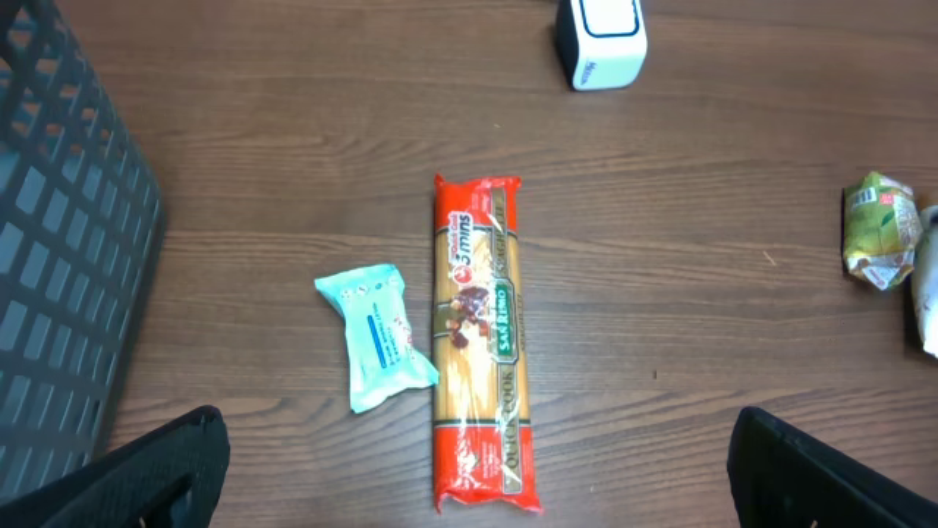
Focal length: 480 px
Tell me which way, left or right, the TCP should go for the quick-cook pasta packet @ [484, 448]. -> Right.
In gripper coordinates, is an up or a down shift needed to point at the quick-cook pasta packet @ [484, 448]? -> Down.
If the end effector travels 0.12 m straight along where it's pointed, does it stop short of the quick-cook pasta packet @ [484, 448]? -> Yes.
